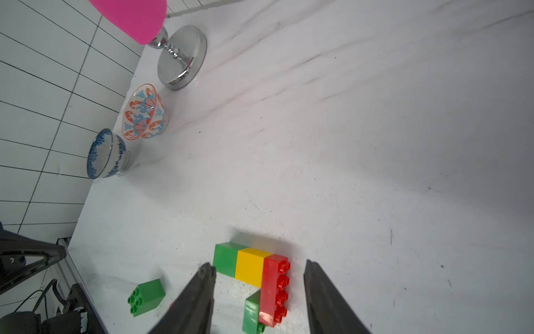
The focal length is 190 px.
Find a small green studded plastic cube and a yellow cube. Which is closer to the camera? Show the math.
Small green studded plastic cube: at (145, 298), depth ≈ 30.2 cm
Yellow cube: at (249, 266), depth ≈ 23.5 cm
Comparison: 23.5 < 30.2
Closer to the camera: yellow cube
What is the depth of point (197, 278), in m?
0.081
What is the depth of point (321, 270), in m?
0.085
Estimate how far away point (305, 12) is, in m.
0.321
